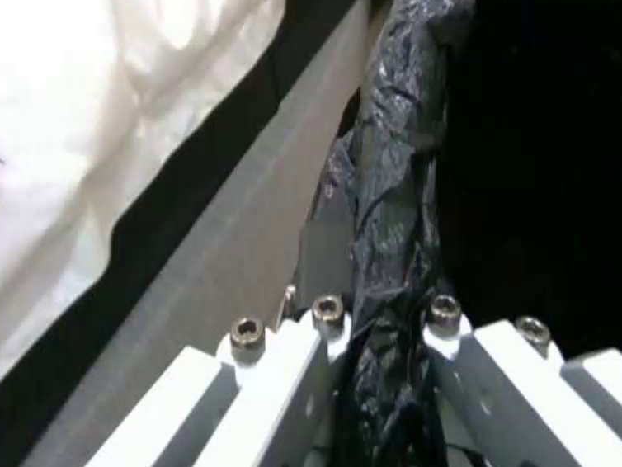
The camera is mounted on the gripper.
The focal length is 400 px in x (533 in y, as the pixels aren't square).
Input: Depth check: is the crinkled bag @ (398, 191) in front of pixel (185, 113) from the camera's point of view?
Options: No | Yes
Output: Yes
